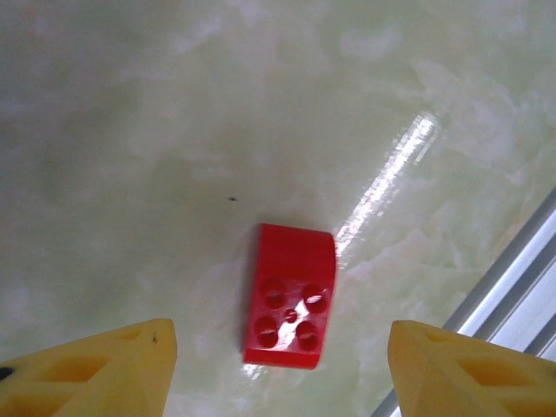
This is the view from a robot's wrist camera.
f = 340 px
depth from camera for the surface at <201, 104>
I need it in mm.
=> Somewhere near 137 mm.
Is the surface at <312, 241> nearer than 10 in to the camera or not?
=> yes
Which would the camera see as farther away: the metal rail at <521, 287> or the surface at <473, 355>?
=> Farther: the metal rail at <521, 287>
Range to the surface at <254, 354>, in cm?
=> It's about 14.1 cm away.
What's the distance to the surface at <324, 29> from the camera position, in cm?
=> Looks like 13.6 cm.
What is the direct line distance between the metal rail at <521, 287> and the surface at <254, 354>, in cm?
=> ~13.3 cm
